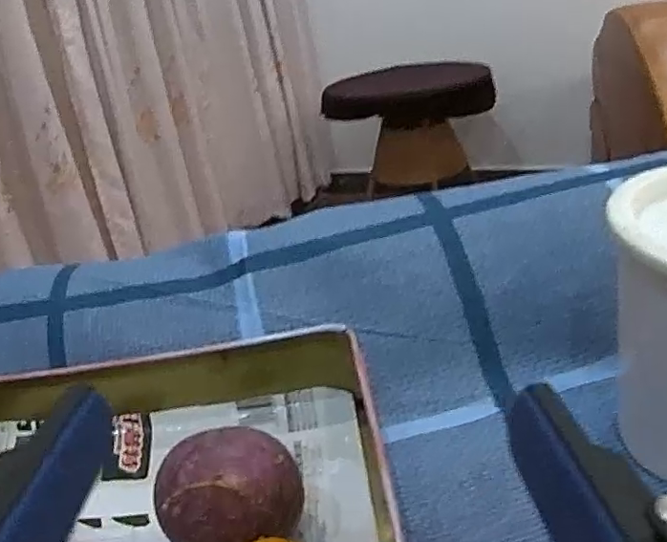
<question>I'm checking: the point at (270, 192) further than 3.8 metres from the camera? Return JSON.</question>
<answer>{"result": false}</answer>
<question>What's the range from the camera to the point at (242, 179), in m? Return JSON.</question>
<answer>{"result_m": 2.08}</answer>
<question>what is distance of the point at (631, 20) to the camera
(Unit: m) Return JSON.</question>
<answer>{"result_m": 1.07}</answer>
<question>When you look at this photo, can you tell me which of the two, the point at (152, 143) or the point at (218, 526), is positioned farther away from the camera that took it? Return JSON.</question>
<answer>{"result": "point at (152, 143)"}</answer>
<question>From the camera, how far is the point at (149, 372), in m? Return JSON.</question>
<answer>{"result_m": 0.25}</answer>
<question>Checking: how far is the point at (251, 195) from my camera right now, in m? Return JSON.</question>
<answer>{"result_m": 2.14}</answer>
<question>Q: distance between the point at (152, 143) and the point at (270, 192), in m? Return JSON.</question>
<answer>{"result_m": 0.68}</answer>
